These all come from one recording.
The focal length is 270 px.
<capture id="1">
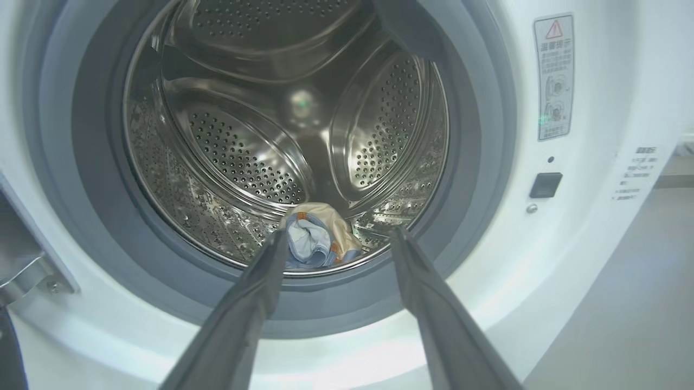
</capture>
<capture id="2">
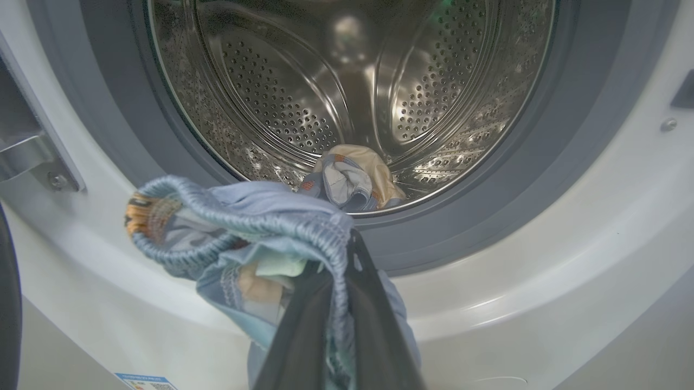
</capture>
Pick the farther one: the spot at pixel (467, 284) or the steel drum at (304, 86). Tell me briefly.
It would be the steel drum at (304, 86).
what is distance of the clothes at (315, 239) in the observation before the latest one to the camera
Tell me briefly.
Around 41.6cm.
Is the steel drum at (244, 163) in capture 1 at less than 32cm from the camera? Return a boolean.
False
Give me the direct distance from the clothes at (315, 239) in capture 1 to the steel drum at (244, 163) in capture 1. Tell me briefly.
Just about 22.1cm.
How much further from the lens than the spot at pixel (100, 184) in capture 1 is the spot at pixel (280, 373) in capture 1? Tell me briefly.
I'd say 10.0cm.
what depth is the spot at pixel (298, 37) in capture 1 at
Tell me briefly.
It's about 40.7cm away.
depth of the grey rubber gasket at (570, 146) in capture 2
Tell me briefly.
17.4cm from the camera.
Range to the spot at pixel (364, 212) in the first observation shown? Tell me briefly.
Around 58.5cm.
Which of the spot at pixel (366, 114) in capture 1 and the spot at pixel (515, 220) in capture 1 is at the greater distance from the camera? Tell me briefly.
The spot at pixel (366, 114) in capture 1 lies farther out.
